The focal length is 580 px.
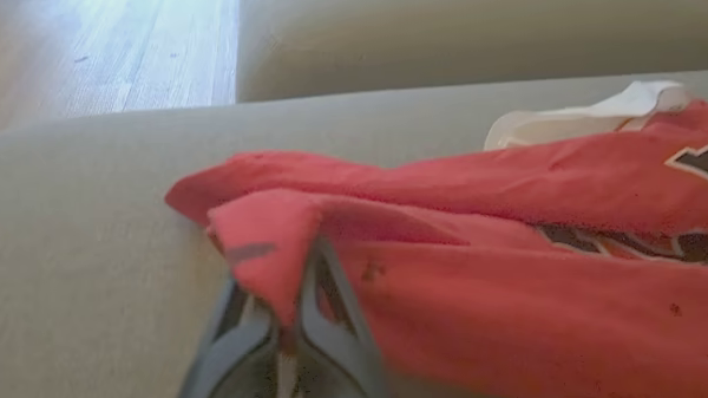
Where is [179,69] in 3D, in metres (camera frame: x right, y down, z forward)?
(-0.408, -0.305, 1.307)

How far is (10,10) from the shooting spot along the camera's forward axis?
1587 millimetres

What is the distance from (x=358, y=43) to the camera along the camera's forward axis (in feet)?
2.025

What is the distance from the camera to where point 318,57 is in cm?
61.2

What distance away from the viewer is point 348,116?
0.395 meters

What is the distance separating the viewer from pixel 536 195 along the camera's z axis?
0.867 ft

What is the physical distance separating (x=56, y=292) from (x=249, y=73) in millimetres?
429

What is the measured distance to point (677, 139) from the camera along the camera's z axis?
0.925 ft

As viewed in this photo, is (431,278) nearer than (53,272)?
Yes

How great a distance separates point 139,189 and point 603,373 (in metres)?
0.257

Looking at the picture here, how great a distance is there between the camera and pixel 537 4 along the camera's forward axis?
25.93 inches

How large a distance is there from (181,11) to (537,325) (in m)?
1.629

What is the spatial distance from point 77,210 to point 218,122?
119 millimetres

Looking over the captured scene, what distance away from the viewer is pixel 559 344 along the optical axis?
0.168 metres

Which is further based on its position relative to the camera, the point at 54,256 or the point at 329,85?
the point at 329,85

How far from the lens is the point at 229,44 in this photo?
1.427 metres

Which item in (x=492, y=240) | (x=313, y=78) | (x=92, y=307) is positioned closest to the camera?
(x=492, y=240)

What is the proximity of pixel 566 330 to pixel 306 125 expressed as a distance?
0.811 feet

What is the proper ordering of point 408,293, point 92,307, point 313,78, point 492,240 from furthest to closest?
1. point 313,78
2. point 92,307
3. point 492,240
4. point 408,293

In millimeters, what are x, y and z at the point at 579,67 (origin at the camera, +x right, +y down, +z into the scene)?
(246, -145, 659)

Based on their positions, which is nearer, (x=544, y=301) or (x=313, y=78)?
(x=544, y=301)

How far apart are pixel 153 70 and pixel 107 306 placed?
116.1 centimetres

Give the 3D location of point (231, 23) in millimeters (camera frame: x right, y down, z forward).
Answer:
(-332, -481, 1529)
